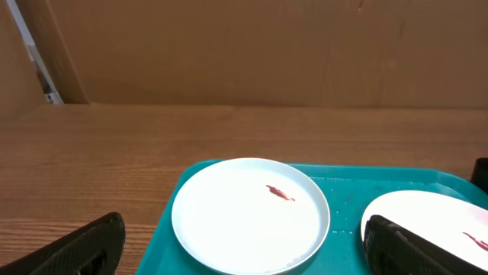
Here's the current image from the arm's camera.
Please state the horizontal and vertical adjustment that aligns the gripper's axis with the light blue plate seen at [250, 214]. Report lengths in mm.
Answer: right 7 / down 148
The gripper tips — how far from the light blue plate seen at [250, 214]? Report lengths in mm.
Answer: 221
